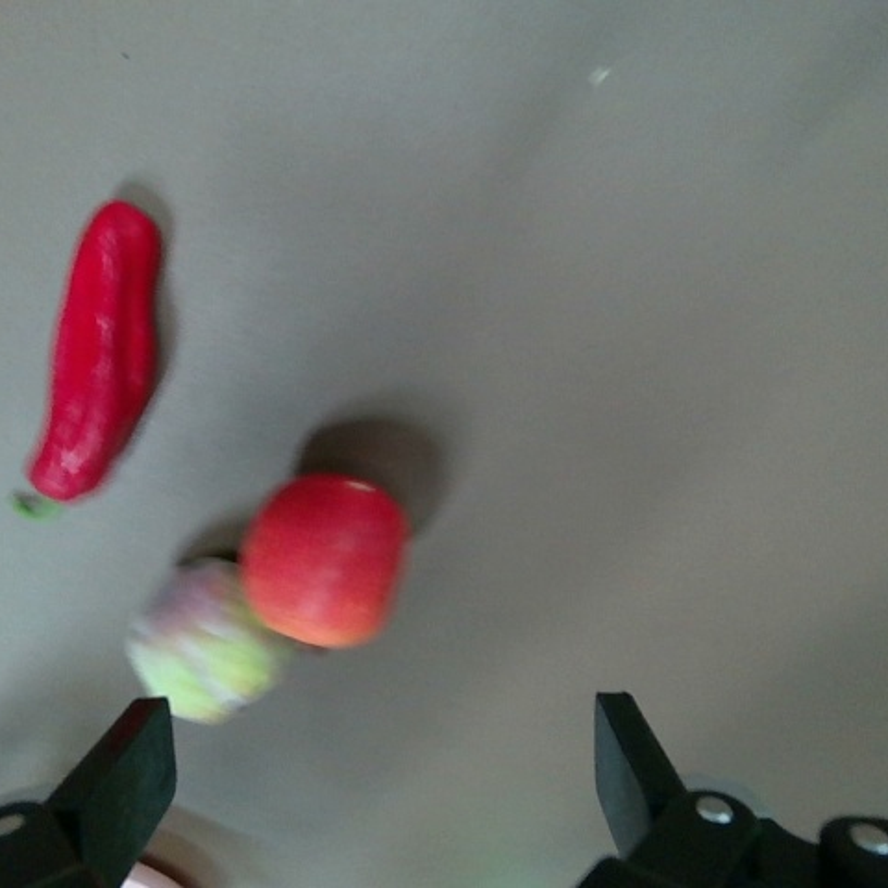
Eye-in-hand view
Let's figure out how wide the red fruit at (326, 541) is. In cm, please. 6.8 centimetres
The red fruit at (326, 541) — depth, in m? 0.303 metres
